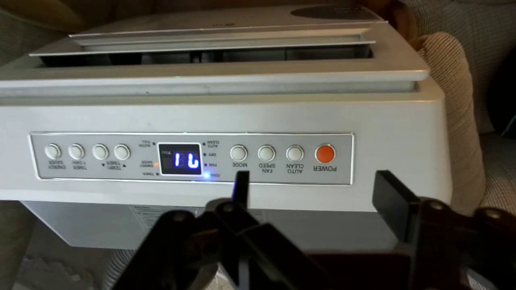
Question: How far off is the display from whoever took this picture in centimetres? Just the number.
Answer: 28.0

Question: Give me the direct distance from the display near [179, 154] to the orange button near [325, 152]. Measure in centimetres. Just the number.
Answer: 13.4

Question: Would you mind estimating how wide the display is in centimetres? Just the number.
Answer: 4.1

